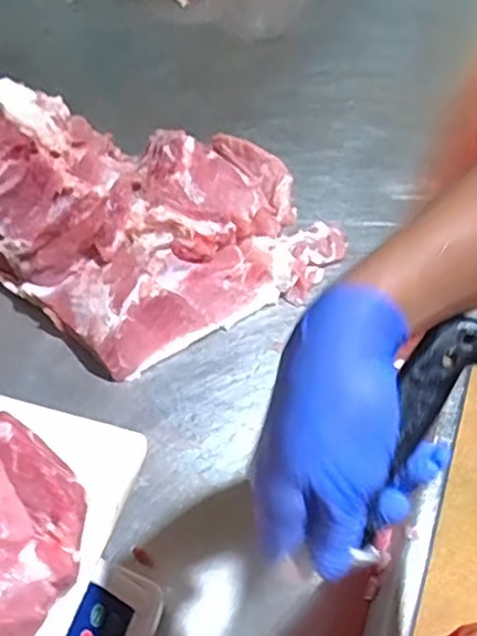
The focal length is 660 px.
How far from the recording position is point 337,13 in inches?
51.67

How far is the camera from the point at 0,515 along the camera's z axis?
0.363 m

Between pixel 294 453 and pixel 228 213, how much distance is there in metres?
0.568

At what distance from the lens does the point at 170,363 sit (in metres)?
0.778

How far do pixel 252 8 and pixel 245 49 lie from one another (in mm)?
375

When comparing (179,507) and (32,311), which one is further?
(32,311)

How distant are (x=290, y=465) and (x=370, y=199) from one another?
74.4 cm

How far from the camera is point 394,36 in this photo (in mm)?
1289

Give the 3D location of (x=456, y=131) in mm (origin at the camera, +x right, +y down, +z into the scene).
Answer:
(341, -277, 1108)

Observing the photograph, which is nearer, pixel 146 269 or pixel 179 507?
pixel 179 507

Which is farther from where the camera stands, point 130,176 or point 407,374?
point 130,176

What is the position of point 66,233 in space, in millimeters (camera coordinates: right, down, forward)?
(-191, -86, 785)

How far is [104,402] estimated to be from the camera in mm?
744

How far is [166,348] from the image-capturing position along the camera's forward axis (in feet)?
2.564

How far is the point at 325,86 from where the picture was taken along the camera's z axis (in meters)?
1.159

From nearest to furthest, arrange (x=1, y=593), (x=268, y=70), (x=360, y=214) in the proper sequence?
(x=1, y=593), (x=360, y=214), (x=268, y=70)

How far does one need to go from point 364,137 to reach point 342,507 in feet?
2.841

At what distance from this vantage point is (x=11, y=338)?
80.3 centimetres

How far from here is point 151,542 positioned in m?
0.632

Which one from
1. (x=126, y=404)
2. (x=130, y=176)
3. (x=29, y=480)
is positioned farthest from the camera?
(x=130, y=176)

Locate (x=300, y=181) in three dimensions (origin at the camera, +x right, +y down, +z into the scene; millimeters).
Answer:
(91, -185, 1017)

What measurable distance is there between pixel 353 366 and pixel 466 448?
1532 millimetres

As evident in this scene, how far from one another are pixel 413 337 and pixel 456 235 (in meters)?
0.052
